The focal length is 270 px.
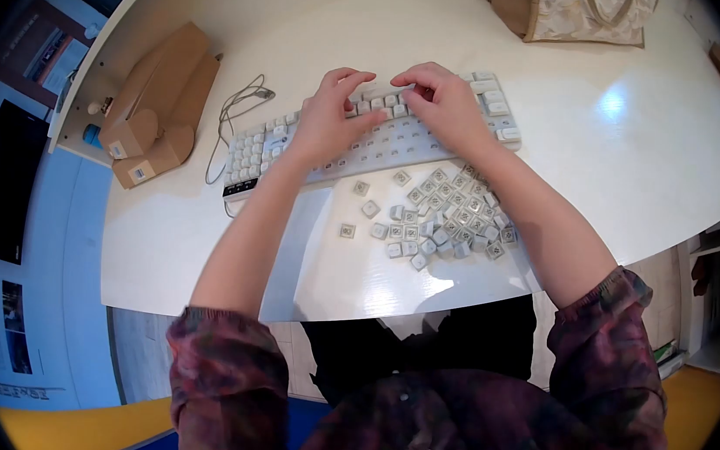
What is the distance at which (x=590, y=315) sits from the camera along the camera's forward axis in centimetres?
15.8

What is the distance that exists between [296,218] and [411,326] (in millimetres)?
387

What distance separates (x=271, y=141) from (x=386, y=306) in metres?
0.285

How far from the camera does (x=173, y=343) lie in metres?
0.179

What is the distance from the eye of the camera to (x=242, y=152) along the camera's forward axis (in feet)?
1.257

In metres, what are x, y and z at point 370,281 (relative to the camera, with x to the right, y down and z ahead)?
(0.012, 0.065, 0.304)

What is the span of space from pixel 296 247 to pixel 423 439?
0.900 feet

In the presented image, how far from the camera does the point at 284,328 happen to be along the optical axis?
112.9 cm

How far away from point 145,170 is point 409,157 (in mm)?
608

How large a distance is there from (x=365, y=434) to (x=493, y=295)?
7.78 inches

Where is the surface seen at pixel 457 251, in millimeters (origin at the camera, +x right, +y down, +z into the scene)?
(105, 28, 274)

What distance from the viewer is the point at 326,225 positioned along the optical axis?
1.098ft

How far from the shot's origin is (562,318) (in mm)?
207

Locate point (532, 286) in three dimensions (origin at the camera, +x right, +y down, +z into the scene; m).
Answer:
(0.190, 0.067, 0.246)

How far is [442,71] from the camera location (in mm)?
252

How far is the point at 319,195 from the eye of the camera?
0.350 meters

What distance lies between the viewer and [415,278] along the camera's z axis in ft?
0.944
